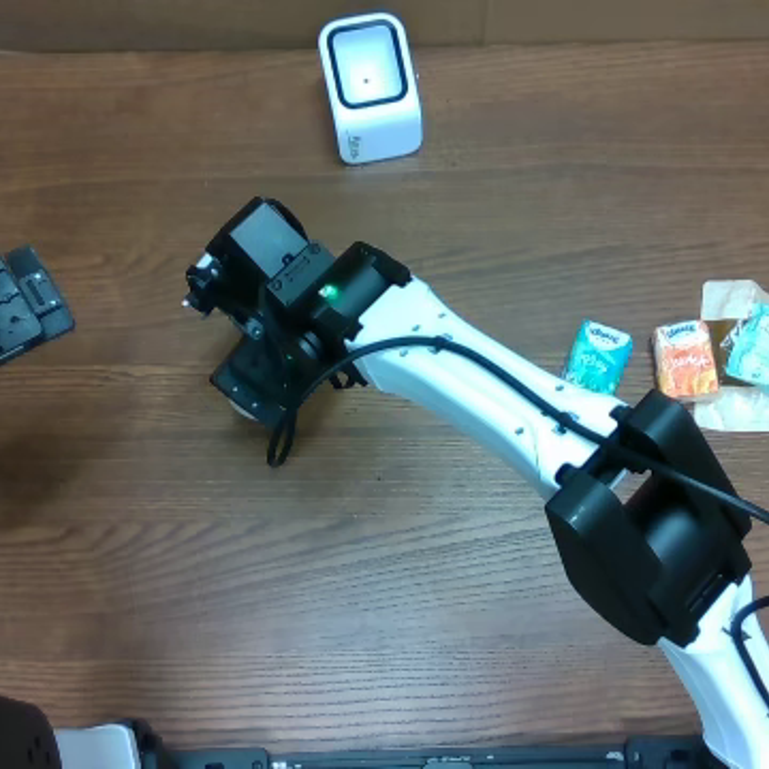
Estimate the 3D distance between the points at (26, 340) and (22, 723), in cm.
29.1
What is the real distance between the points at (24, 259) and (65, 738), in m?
0.33
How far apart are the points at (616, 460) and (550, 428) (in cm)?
4.1
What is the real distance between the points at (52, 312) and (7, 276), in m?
0.04
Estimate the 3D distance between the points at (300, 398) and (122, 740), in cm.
28.4
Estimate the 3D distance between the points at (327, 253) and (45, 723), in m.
0.35
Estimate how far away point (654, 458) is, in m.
0.56
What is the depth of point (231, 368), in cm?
79.4
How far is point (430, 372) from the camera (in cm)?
56.9
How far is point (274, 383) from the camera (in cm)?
78.4
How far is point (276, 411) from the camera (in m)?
0.81
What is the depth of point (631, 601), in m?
0.51
